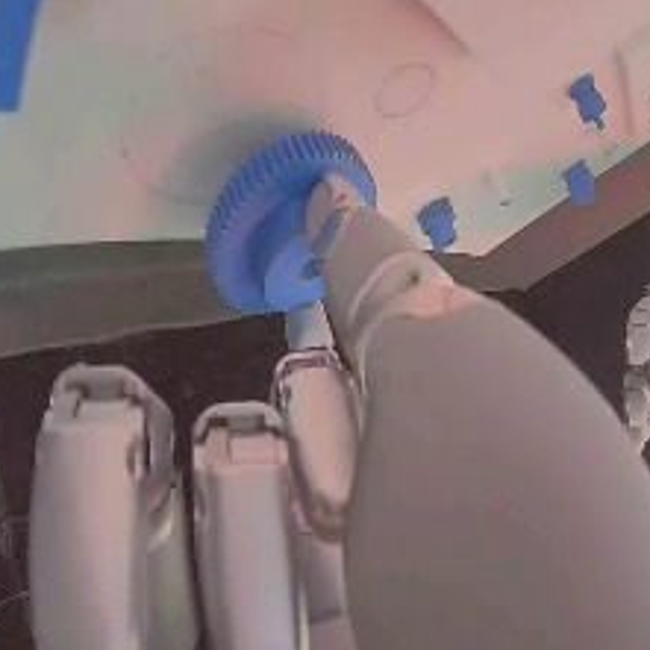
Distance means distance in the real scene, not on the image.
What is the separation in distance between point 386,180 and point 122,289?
5.19 inches

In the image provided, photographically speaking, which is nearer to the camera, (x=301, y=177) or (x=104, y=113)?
(x=104, y=113)

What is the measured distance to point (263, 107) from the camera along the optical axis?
11.9cm

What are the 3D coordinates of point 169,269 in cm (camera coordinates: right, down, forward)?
(-7.5, -2.2, 18.6)

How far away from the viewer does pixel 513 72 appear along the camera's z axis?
0.453 feet

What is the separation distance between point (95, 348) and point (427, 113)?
0.639 ft

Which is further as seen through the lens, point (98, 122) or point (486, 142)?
point (486, 142)

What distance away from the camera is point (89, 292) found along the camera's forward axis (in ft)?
0.557

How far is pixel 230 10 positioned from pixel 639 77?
19.2cm

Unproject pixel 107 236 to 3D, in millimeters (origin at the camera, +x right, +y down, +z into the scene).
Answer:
(-80, -26, 136)

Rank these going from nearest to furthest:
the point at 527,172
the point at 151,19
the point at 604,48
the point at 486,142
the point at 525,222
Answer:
the point at 151,19 → the point at 604,48 → the point at 486,142 → the point at 527,172 → the point at 525,222

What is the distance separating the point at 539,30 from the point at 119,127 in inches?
5.16

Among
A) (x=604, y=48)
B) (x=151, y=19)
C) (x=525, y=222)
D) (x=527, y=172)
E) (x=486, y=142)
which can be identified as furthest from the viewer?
(x=525, y=222)

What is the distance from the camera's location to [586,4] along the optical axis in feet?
0.327

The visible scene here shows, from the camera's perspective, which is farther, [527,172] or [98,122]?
[527,172]

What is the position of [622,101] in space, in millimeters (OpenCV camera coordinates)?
(165, -111, 174)

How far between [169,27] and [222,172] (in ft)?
0.181

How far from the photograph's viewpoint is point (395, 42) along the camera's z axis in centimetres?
11.2

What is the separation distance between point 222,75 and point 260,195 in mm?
30

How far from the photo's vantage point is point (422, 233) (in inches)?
9.70

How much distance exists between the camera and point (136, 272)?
175mm

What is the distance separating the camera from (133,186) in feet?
0.402

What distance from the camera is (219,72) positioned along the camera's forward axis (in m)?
0.101
